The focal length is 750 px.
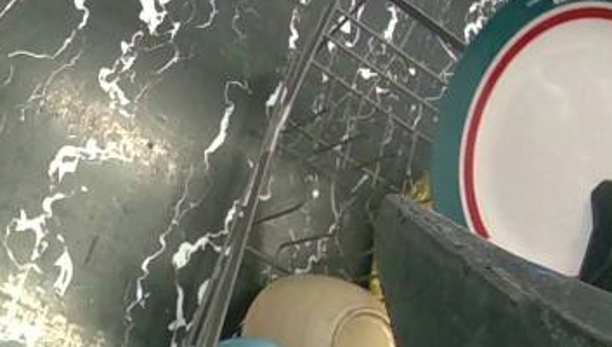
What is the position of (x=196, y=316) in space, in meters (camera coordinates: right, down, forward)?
(-0.077, 0.099, 0.525)

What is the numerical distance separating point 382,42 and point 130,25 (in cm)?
24.8

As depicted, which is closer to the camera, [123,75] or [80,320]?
[80,320]

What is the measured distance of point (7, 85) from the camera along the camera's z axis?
19.06 inches

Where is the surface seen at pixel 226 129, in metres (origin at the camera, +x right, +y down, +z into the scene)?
(-0.063, -0.034, 0.580)

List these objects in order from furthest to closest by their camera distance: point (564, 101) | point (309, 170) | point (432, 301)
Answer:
point (309, 170) → point (564, 101) → point (432, 301)

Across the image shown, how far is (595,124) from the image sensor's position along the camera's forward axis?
44.1 centimetres

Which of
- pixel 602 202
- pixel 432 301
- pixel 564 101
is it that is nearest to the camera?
pixel 432 301

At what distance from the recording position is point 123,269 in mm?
502

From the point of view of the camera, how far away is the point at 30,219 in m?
0.472

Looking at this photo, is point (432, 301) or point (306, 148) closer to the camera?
point (432, 301)

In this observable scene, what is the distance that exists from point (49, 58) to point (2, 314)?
18.1 centimetres

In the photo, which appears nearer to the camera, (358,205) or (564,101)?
(564,101)

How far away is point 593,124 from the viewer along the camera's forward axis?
1.446 ft

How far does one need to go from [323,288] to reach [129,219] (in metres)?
0.139

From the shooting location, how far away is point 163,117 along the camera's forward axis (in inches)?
21.65

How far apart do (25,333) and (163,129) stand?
178mm

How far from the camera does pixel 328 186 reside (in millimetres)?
623

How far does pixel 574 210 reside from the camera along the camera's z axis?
0.438m

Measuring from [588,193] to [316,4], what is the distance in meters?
0.315

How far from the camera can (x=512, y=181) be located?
0.470m

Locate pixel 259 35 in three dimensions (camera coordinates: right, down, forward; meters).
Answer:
(-0.040, -0.114, 0.622)

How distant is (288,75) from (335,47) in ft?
0.204
